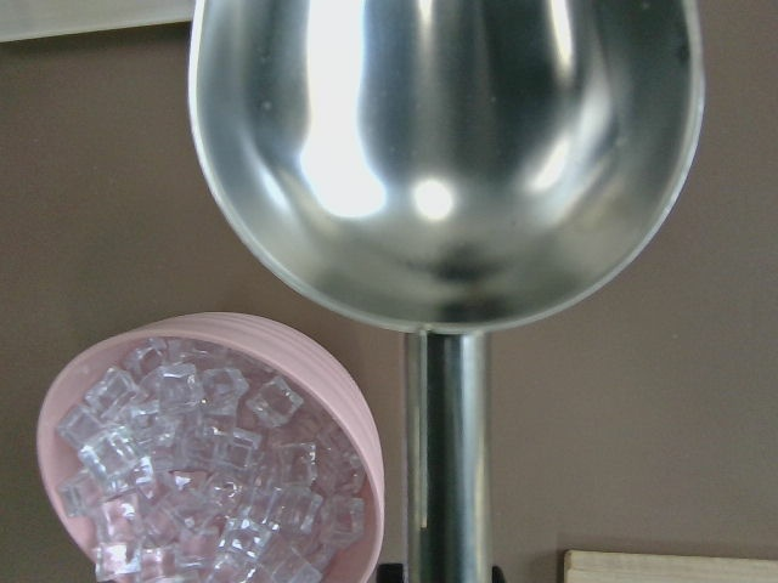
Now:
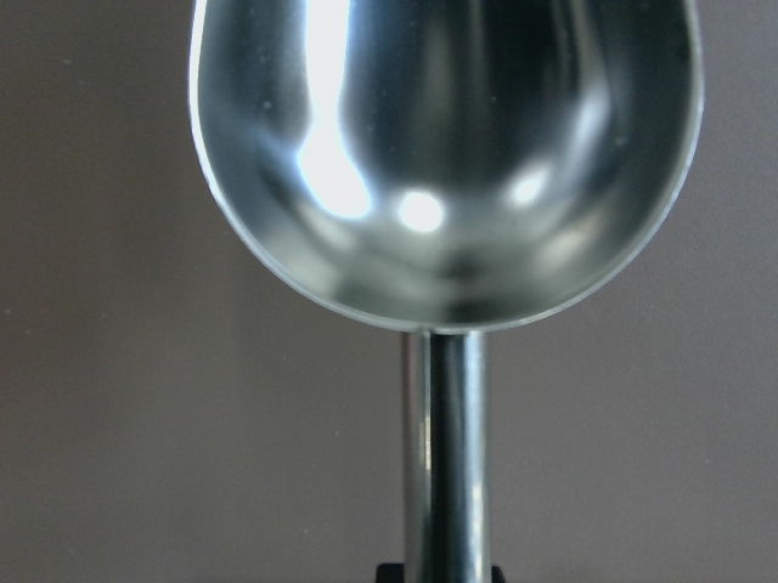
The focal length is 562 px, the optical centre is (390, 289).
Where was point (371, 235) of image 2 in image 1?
moved
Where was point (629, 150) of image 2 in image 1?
moved
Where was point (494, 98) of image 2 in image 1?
moved
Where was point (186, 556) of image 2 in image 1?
[576, 521]
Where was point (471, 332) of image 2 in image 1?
moved
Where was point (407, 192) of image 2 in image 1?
moved
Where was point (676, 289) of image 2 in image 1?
out of view
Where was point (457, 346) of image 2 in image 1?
moved
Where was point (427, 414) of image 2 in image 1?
moved
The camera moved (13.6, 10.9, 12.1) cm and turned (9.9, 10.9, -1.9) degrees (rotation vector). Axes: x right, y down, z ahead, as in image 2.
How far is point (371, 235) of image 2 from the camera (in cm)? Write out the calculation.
Same point in image 1: it moved, so can't triangulate
Depth by eye: about 12.7 cm
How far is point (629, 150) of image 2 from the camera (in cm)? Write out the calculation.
Same point in image 1: it moved, so can't triangulate
Depth by eye: about 12.4 cm
